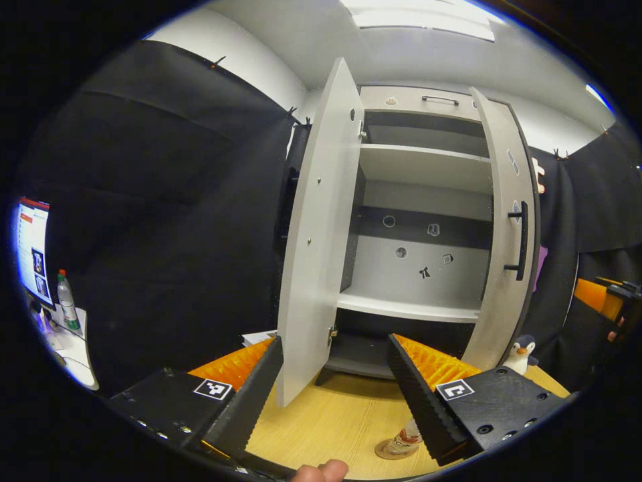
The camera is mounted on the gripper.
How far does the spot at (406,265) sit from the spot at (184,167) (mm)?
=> Around 931mm.
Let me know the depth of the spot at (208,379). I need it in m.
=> Maybe 0.072m.
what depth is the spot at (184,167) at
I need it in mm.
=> Looks like 671mm.
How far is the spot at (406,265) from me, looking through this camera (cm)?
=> It's 67.8cm away.
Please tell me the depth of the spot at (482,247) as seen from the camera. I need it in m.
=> Approximately 0.583m.
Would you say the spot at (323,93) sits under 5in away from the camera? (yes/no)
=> No
